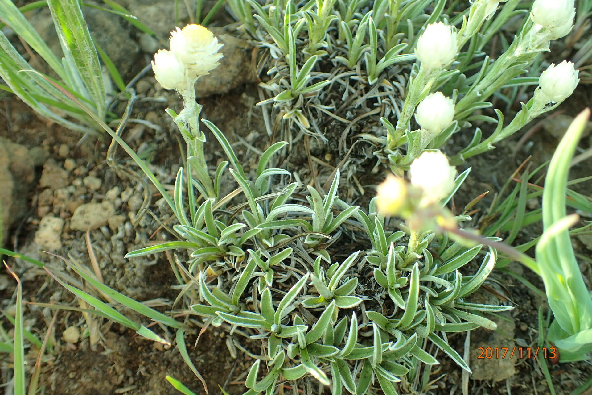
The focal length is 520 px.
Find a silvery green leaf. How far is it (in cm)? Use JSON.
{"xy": [162, 248], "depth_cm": 27.0}
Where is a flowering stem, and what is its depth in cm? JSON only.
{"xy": [196, 137], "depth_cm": 26.5}
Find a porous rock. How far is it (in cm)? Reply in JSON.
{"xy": [91, 215], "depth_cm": 31.4}
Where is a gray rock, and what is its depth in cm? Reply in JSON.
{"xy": [228, 67], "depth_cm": 33.8}
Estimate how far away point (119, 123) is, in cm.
33.6
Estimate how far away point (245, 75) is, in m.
0.347
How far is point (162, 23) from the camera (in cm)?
35.3
